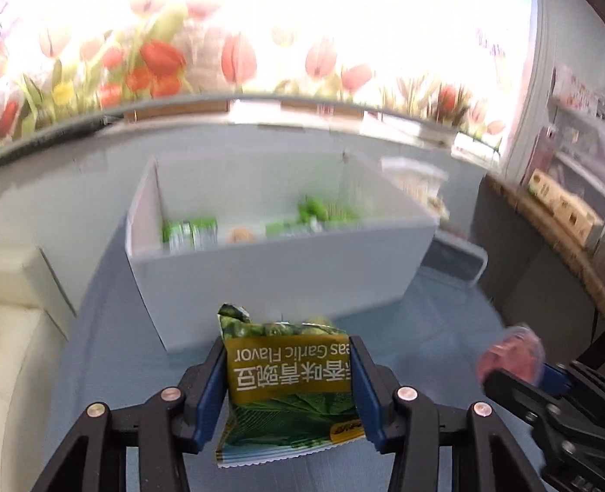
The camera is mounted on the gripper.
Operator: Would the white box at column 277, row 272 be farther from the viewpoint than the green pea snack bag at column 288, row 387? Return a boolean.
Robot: true
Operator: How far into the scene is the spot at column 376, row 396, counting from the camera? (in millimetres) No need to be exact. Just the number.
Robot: 76
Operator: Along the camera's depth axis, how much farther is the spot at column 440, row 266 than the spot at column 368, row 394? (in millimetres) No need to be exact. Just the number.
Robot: 277
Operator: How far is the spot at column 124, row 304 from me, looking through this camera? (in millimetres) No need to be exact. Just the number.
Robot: 250
